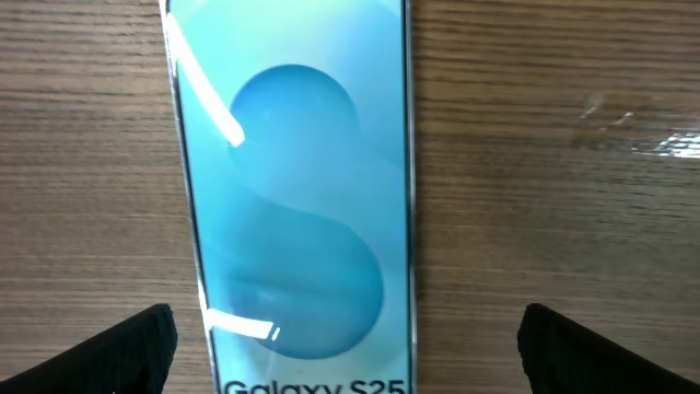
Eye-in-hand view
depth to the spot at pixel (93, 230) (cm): 12.2
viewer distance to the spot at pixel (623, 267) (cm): 12.1
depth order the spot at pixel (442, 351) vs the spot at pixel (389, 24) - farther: spot at pixel (442, 351)
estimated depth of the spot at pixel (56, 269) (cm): 12.5
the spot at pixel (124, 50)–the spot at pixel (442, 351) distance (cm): 14.8
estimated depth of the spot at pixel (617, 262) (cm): 12.1
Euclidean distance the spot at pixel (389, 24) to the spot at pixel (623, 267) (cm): 11.3
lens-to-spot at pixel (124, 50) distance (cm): 11.1
